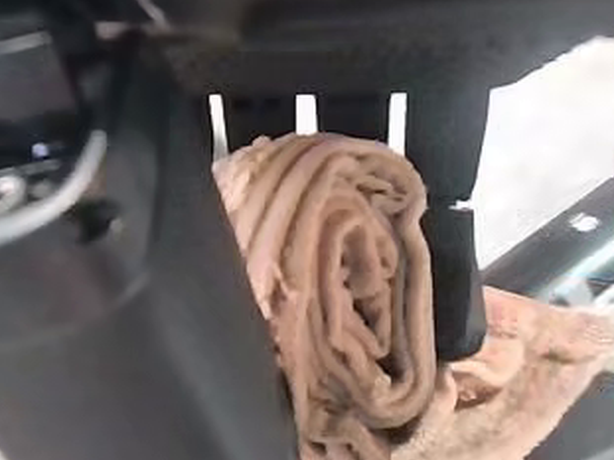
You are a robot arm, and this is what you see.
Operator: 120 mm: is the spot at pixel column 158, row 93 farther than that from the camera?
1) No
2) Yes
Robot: 1
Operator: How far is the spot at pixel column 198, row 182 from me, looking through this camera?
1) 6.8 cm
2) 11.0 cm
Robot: 1
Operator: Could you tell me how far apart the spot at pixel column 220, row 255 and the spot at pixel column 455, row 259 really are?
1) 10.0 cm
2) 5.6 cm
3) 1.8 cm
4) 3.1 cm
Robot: 2
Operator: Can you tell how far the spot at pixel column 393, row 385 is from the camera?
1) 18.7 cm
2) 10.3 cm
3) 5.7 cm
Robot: 2
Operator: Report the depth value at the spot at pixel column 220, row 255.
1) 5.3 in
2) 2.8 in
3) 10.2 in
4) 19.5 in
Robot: 2
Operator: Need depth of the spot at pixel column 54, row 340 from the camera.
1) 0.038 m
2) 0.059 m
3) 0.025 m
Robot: 2
